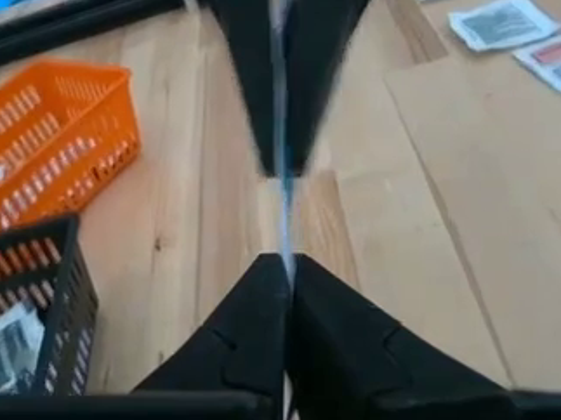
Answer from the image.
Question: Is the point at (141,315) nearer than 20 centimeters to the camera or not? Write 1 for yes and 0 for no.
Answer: 0

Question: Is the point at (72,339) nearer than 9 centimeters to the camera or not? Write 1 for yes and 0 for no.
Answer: 0

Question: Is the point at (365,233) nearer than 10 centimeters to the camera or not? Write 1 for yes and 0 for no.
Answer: 0

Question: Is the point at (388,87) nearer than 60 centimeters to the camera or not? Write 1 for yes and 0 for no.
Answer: 1

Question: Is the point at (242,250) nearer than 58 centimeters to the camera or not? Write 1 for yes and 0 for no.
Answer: 1

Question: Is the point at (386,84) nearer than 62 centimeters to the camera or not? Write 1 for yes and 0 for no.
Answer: 1

